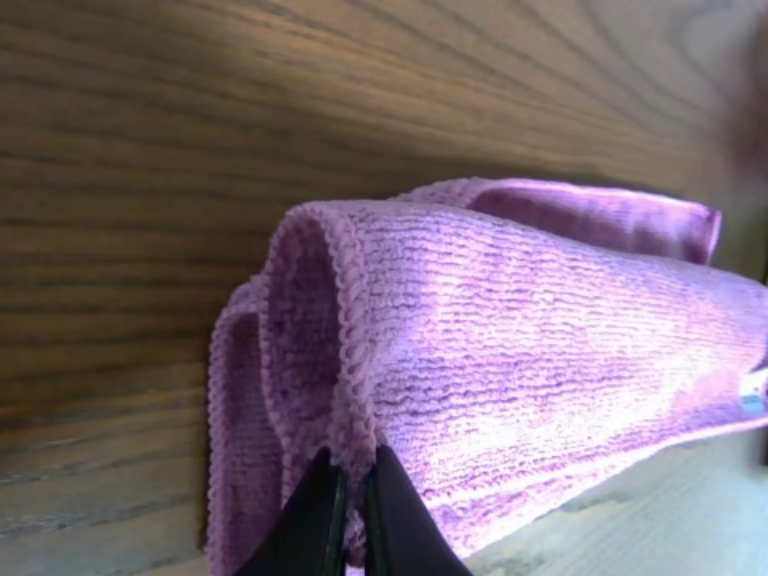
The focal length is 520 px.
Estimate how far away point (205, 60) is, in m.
0.119
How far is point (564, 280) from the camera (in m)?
0.140
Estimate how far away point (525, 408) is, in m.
0.133
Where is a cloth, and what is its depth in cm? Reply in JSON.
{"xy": [492, 325], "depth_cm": 12.0}
